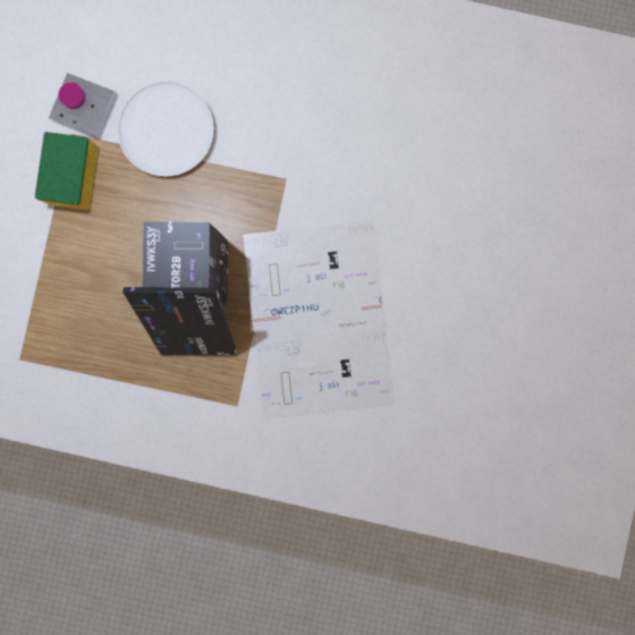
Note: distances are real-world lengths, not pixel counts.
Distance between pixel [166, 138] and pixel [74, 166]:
14.5 cm
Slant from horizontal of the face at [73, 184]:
0°
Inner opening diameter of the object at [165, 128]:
15.0 cm
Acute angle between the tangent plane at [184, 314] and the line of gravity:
33°
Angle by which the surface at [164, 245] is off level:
0°
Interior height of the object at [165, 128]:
0.9 cm
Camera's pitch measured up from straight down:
1°
